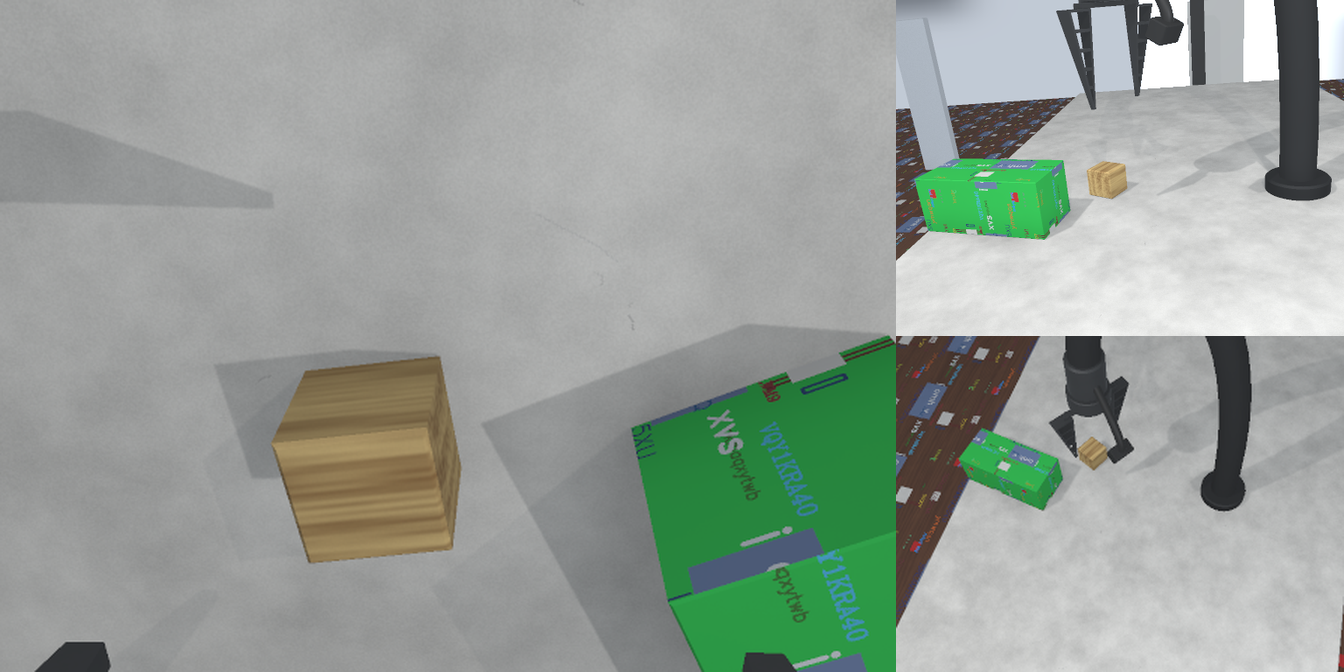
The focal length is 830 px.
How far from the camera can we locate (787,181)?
0.746 feet

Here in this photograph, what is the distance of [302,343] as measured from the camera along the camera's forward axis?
264mm

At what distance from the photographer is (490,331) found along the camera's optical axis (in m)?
0.257

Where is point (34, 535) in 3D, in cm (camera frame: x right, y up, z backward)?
(-14.6, -7.1, -30.8)

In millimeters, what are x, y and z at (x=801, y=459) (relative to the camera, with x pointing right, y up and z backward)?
(96, -34, -218)

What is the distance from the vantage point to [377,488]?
0.765ft

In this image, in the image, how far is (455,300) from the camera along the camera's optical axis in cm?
25.3

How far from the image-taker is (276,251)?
250mm

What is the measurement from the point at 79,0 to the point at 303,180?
0.071 m

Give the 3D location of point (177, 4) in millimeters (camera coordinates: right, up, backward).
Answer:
(-69, 85, -221)

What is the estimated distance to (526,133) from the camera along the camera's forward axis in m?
0.228

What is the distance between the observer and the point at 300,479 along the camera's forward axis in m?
0.234

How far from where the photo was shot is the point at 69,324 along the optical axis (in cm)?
26.7
